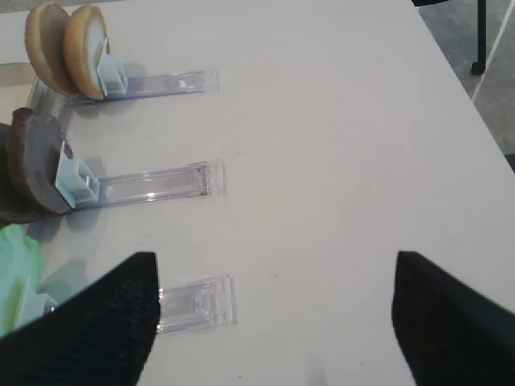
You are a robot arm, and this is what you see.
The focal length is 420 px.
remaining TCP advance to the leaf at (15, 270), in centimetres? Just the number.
12.8
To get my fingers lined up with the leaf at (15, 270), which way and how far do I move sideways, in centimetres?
left 16.5
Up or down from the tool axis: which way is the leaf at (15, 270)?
down
